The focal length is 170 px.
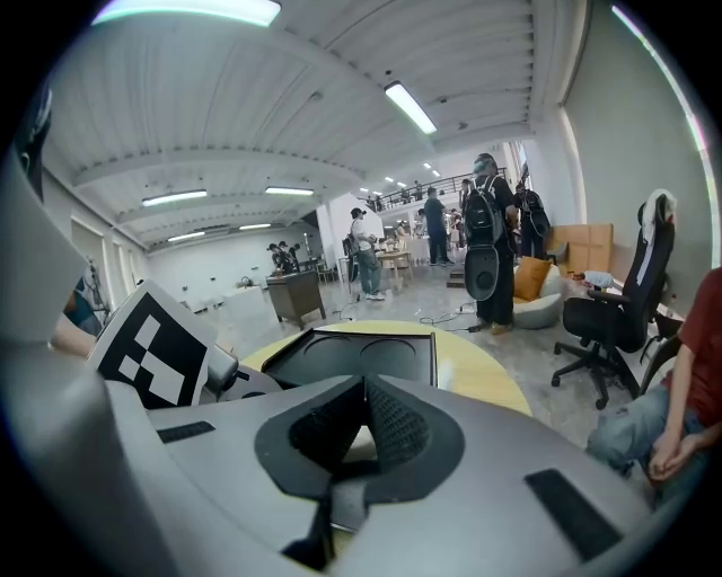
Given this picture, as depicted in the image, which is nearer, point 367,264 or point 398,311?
point 398,311

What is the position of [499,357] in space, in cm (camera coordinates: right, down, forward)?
(114.2, 55.7, 119.5)

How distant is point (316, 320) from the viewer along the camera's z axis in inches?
103.60

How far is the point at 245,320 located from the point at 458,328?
4020 mm

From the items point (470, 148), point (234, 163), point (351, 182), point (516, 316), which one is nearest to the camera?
point (516, 316)

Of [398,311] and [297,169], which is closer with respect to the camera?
[398,311]

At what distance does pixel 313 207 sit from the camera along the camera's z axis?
485.6 cm

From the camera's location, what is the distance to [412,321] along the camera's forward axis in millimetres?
2128

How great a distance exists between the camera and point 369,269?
9.951 feet

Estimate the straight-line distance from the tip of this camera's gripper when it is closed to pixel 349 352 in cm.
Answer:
17.7

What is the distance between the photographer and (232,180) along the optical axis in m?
2.617

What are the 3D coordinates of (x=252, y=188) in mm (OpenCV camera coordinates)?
(-2695, -2476, 3244)

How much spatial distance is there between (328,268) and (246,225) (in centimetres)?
311.1

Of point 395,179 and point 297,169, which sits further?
point 395,179

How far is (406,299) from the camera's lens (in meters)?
2.890

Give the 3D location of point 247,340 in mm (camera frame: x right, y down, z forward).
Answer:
(-1866, 759, 2334)

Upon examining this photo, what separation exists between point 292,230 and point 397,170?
369.1 cm

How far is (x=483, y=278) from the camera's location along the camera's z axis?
1366 mm

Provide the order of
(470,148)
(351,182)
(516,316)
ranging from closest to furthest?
1. (516,316)
2. (470,148)
3. (351,182)

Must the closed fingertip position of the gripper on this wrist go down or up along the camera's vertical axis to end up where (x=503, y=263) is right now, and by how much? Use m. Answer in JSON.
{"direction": "up", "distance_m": 0.309}

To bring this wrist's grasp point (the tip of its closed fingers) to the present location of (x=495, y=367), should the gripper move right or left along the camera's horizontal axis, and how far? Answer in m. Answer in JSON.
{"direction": "right", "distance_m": 0.255}

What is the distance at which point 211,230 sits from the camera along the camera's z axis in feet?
13.734

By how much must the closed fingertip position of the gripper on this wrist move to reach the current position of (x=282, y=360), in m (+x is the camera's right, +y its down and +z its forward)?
(-0.133, 0.060, 0.153)

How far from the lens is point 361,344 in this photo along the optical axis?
0.955ft

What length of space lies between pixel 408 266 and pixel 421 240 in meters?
1.317

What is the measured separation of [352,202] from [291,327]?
4.332 meters

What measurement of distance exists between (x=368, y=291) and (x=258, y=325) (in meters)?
2.205
